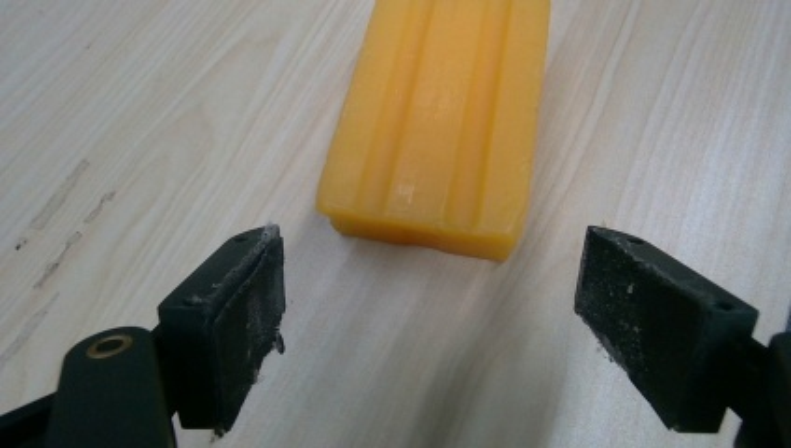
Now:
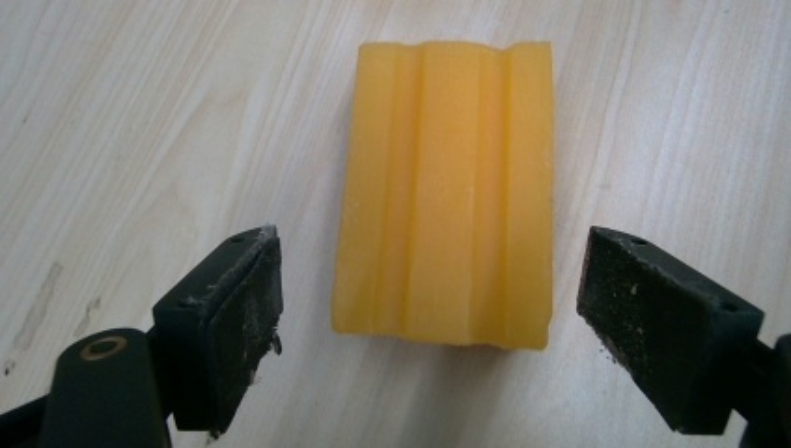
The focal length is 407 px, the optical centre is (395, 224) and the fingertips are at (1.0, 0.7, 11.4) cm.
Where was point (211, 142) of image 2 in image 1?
[241, 72]
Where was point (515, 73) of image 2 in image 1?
[516, 10]
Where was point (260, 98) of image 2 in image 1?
[291, 40]
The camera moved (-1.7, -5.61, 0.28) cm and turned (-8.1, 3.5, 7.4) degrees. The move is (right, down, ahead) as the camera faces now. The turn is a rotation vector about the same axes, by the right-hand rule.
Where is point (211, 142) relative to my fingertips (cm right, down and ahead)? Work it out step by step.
Match in image 1: (241, 72)
Lens distortion: small
With the camera's turn undone = (241, 72) rotated by (8.1, -3.5, -7.4) degrees = (177, 22)
Parallax in y = 22 - 142 = -120 px
Pixels from centre = 22 - 224 = -202 px
Depth = (focal length * move down - pixels from centre * move ahead) / parallax = (407 * (-5.61) - (-202) * 0.28) / (-120) = (-2283.27 - (-56.56)) / (-120) = -2226.71 / (-120) = 18.6 cm
Right of the camera = (x - centre x) * depth / focal length = (211 - 395) * 18.6 / 407 = -8.4 cm
Down from the camera = (y - centre y) * depth / focal length = (142 - 224) * 18.6 / 407 = -3.7 cm
From the fingertips = (right, down, depth) - fingertips = (-8.4, -3.7, 18.6) - (1.0, 0.7, 11.4) = (-9.4, -4.4, 7.2) cm
Between the fingers? no
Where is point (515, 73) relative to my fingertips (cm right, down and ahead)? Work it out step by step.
Match in image 1: (516, 10)
Lens distortion: small
With the camera's turn undone = (516, 10) rotated by (8.1, -3.5, -7.4) degrees = (465, -80)
Parallax in y = -80 - 73 = -153 px
Pixels from centre = -80 - 224 = -304 px
Depth = (focal length * move down - pixels from centre * move ahead) / parallax = (407 * (-5.61) - (-304) * 0.28) / (-153) = (-2283.27 - (-85.12)) / (-153) = -2198.15 / (-153) = 14.4 cm
Right of the camera = (x - centre x) * depth / focal length = (515 - 395) * 14.4 / 407 = 4.2 cm
Down from the camera = (y - centre y) * depth / focal length = (73 - 224) * 14.4 / 407 = -5.3 cm
From the fingertips = (right, down, depth) - fingertips = (4.2, -5.3, 14.4) - (1.0, 0.7, 11.4) = (3.2, -6.0, 3.0) cm
Between the fingers? no
